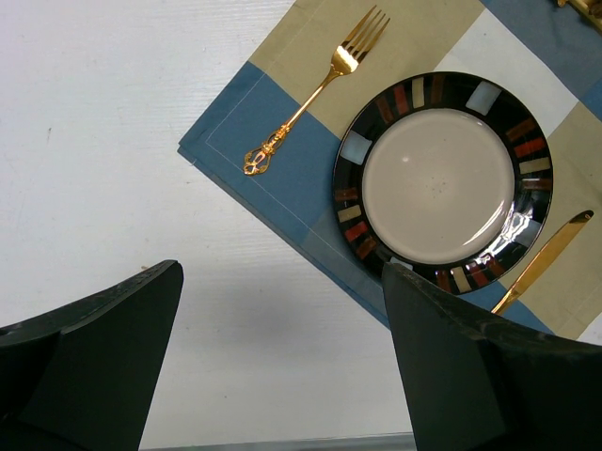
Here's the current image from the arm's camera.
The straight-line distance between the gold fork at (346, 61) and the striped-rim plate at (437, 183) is 15.5 centimetres.
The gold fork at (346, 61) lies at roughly 37.1 centimetres from the camera.
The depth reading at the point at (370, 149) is 36.8 centimetres.
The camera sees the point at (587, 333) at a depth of 41.2 centimetres.
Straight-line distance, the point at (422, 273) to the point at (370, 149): 13.8 centimetres.
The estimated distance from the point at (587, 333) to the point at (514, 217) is 16.8 centimetres.
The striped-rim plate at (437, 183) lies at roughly 38.0 centimetres from the camera.
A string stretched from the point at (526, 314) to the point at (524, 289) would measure 2.9 centimetres.
